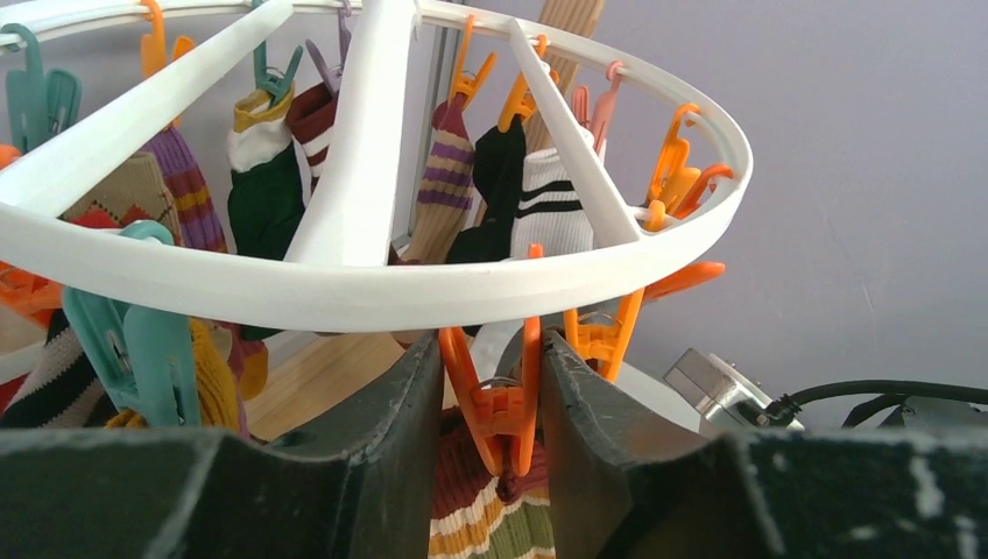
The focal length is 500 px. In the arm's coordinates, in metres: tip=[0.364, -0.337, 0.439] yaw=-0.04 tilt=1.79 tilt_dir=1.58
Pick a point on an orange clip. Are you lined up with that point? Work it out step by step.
Orange clip: at (495, 408)
Where the gripper would land, going straight down: (466, 429)
Error right in the image ≈ 0.005 m
Error up in the image ≈ -0.013 m (measured parallel to the ground, though from here the point appears above the landing spot)
Image right, in the arm's axes = (cos(yaw), sin(yaw)) = (cos(-0.04), sin(-0.04)) = (0.999, -0.040)
Image up, in the arm's axes = (-sin(yaw), cos(yaw)) = (0.040, 0.999)
Move = error right × image right + error up × image up = 0.005 × (0.999, -0.040) + (-0.013) × (0.040, 0.999) = (0.004, -0.013) m
Target = tip + move = (0.364, -0.337) + (0.004, -0.013) = (0.368, -0.350) m
Length of the move = √(0.004² + (-0.013)²) = 0.014 m
Lined up (within 0.02 m)? 0.014 < 0.02, so yes
